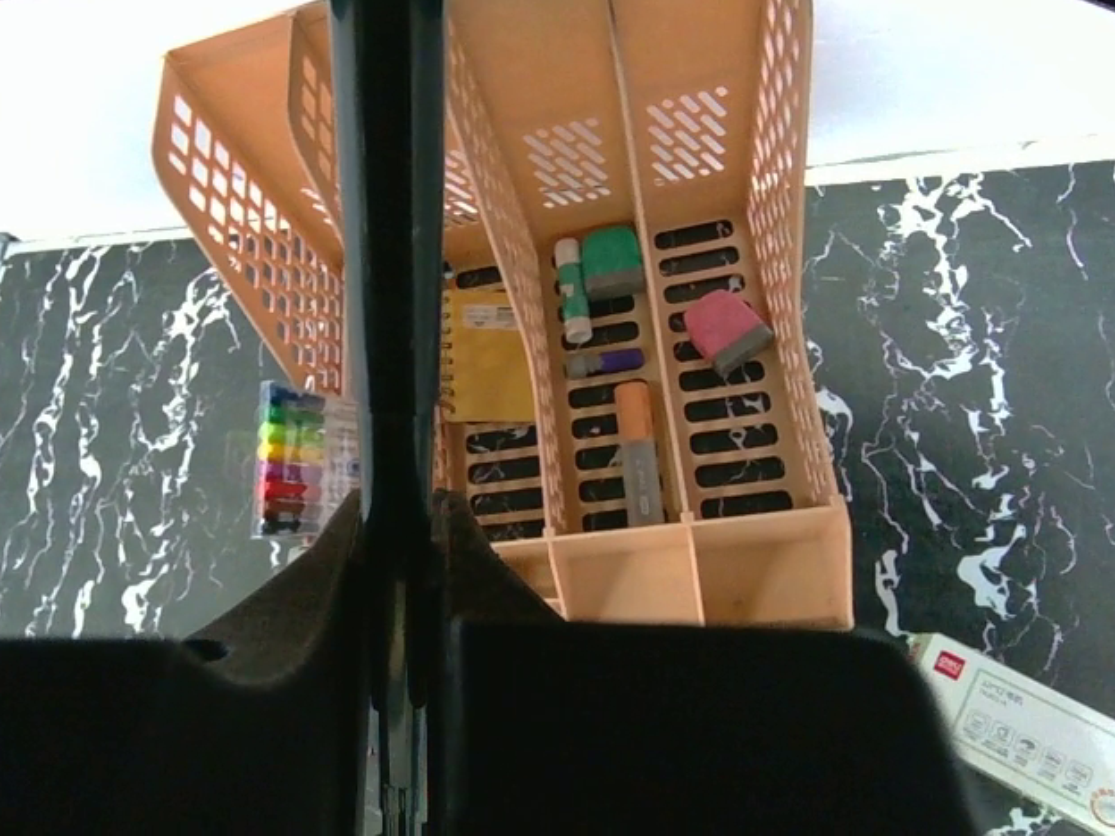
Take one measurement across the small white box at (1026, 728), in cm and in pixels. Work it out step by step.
Real span ≈ 5.5 cm
Opposite edges: (1001, 780), (1047, 688)
Apparent span = √((1047 - 1001)² + (780 - 688)²) = 103 px
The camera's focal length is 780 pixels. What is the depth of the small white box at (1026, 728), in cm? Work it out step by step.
Distance from the camera = focal length · real span / apparent span = 780 · 5.5 / 103 = 41.7 cm
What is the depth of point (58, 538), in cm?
67.8
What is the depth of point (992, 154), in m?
0.55
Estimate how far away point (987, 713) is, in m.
0.41
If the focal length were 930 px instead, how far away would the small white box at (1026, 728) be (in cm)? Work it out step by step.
Distance from the camera = focal length · real span / apparent span = 930 · 5.5 / 103 = 49.7 cm
